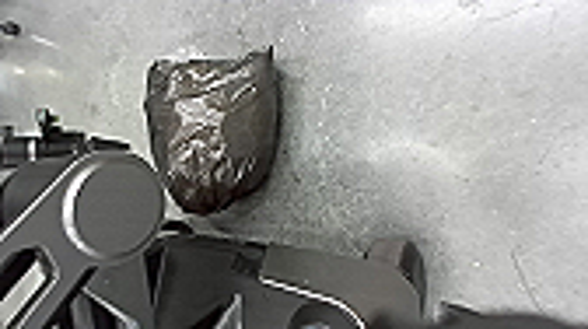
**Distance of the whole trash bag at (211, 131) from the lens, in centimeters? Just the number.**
57.8

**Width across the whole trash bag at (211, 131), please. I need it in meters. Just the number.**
0.250

